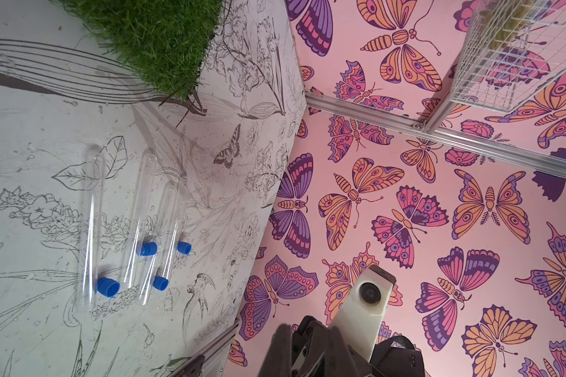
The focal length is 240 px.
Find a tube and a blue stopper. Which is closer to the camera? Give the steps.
Tube: pixel (145, 177), depth ≈ 28.0 cm
Blue stopper: pixel (106, 286), depth ≈ 25.3 cm
Comparison: 25.3 < 28.0
Closer to the camera: blue stopper
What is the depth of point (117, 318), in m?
0.302
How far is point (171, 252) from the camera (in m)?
0.355
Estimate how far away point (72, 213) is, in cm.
21.7
